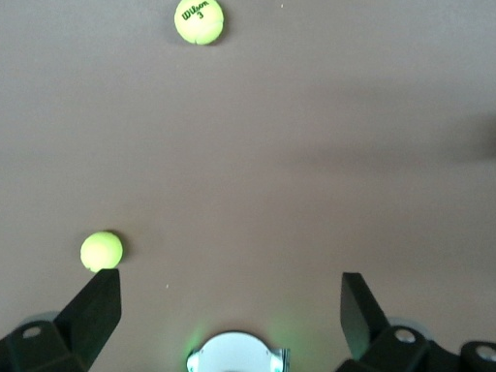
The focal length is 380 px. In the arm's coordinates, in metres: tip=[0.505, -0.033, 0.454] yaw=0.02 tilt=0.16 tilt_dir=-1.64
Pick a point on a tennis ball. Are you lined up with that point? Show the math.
Tennis ball: at (199, 16)
Where the gripper would land: (252, 120)
Gap right in the image: about -0.068 m
Gap up in the image: about 0.154 m
Image right, in the arm's axes = (cos(yaw), sin(yaw)) = (cos(0.02), sin(0.02)) = (1.000, 0.020)
Image up, in the arm's axes = (-sin(yaw), cos(yaw)) = (-0.020, 1.000)
Move = gap right * image right + gap up * image up = -0.068 * (1.000, 0.020) + 0.154 * (-0.020, 1.000) = (-0.071, 0.153) m
New position = tip + move = (0.505, -0.033) + (-0.071, 0.153) = (0.434, 0.120) m
Distance to move = sqrt((-0.071)^2 + 0.153^2) = 0.169 m
Lined up (within 0.02 m)? 0.169 >= 0.02, so no
